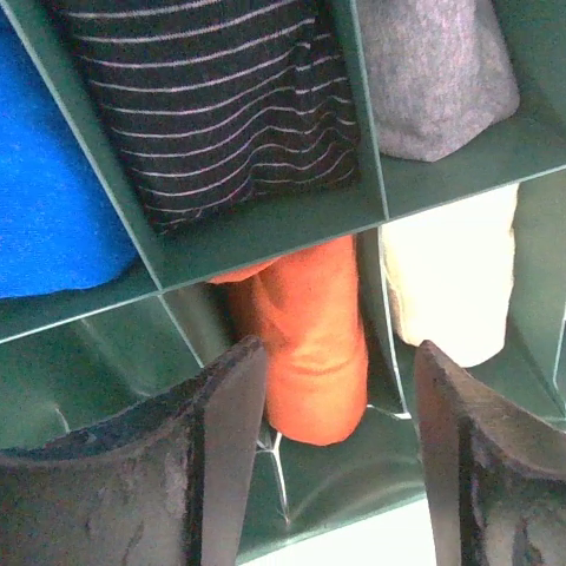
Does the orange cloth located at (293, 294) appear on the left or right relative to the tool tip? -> left
